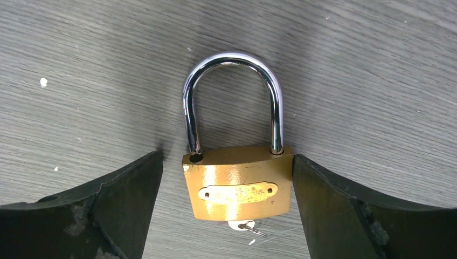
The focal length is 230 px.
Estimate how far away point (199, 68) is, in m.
0.121
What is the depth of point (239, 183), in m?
0.137
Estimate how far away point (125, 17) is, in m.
0.110
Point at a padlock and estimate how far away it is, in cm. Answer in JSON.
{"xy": [239, 176], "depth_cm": 13.6}
